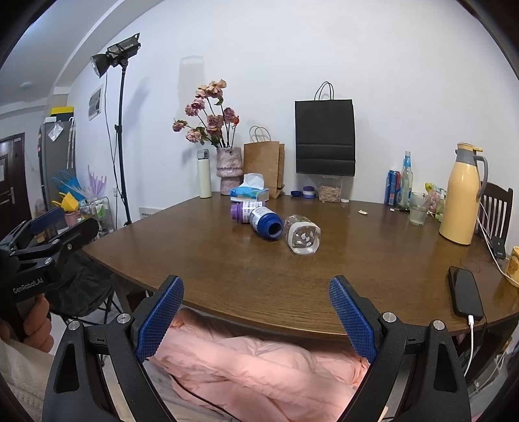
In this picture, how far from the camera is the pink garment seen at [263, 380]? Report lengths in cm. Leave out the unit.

19.2

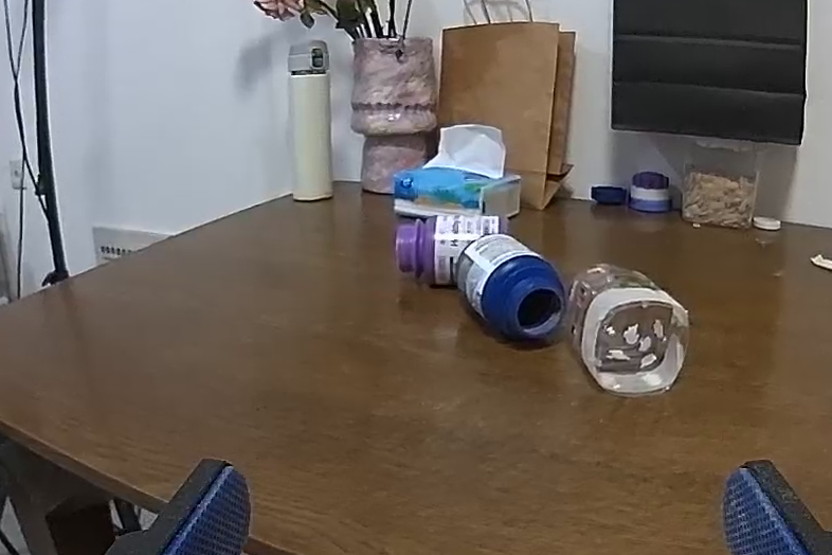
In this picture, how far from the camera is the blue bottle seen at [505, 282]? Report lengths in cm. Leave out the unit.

46.2

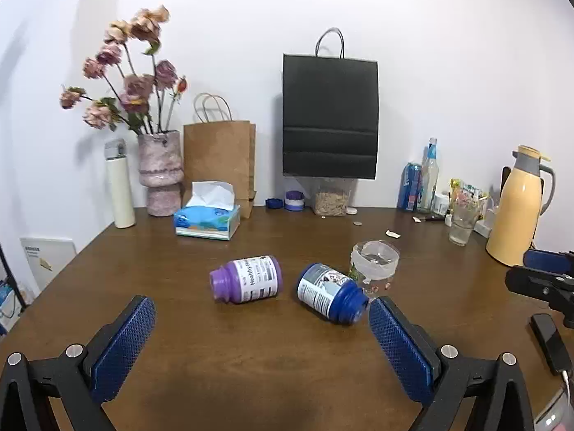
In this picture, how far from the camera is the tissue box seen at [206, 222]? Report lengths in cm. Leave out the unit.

54.8

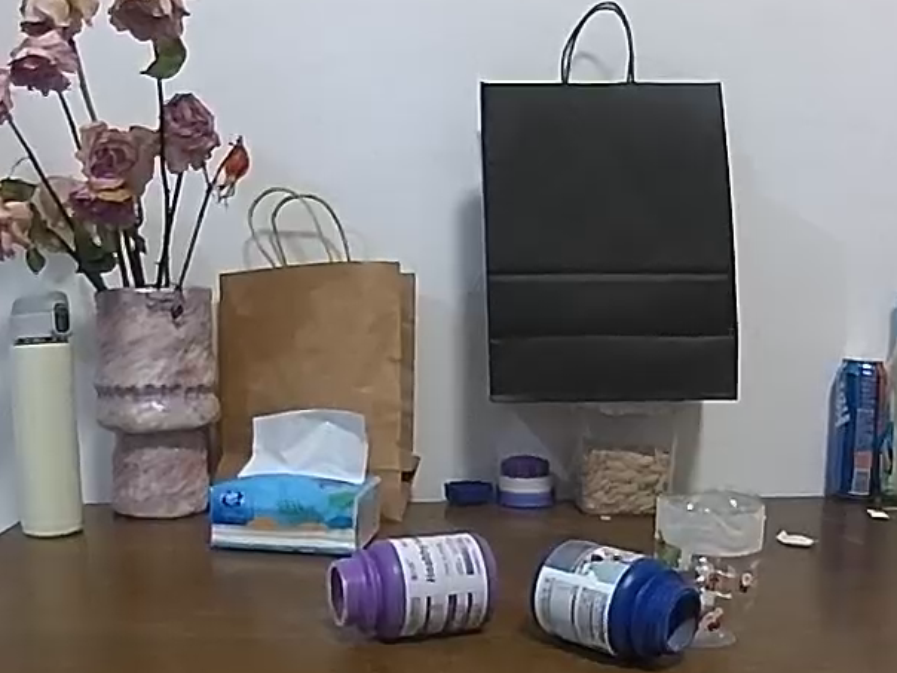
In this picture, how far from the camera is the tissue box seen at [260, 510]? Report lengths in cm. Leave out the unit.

78.8

